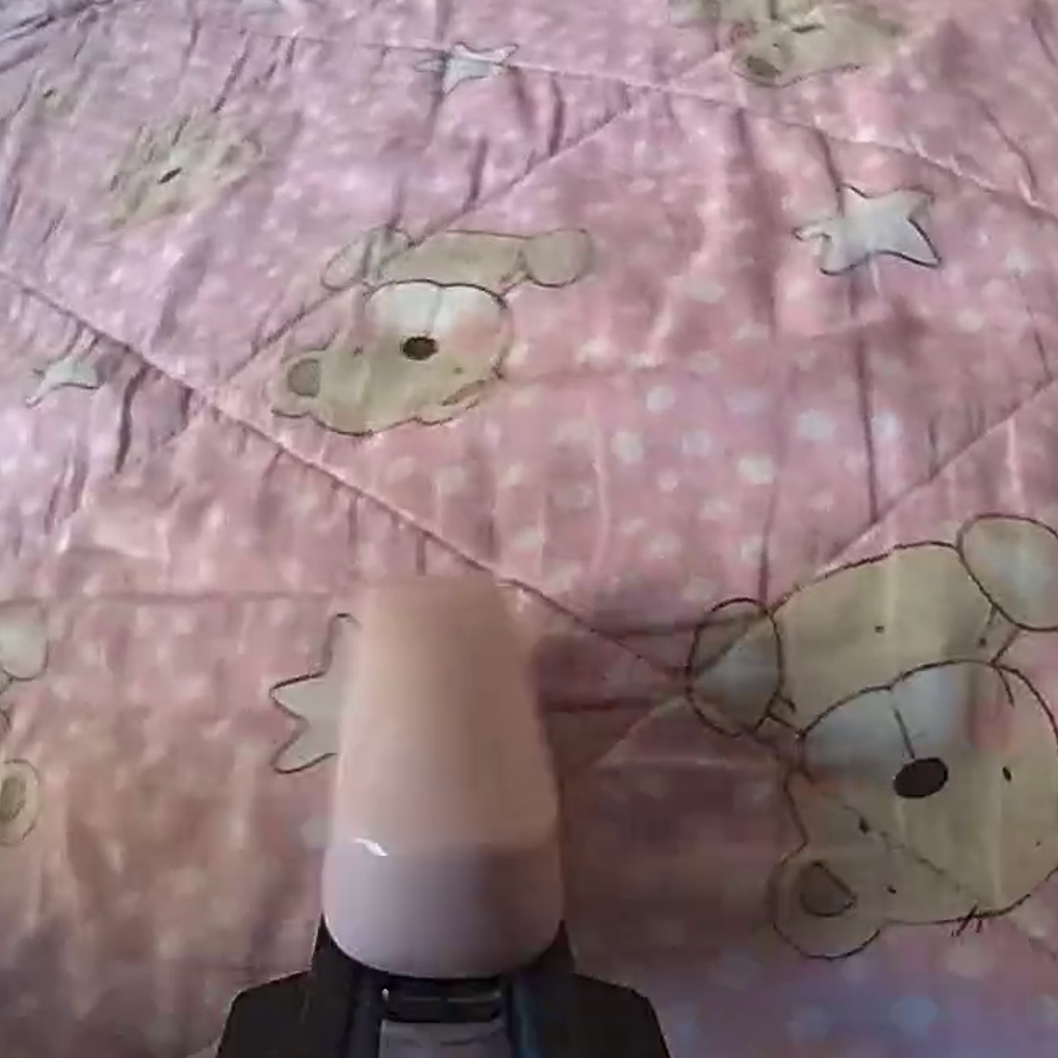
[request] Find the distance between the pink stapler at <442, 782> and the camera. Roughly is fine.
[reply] 4 inches.
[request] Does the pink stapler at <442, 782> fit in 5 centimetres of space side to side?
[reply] Yes.
